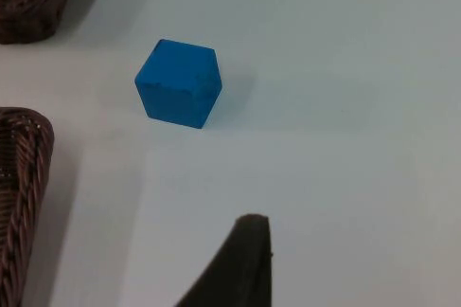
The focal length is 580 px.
teleop here, will the blue cube fit between the pads at 0.03 m open? nope
From this vantage point, how far off is the blue cube? Looks like 0.448 m.
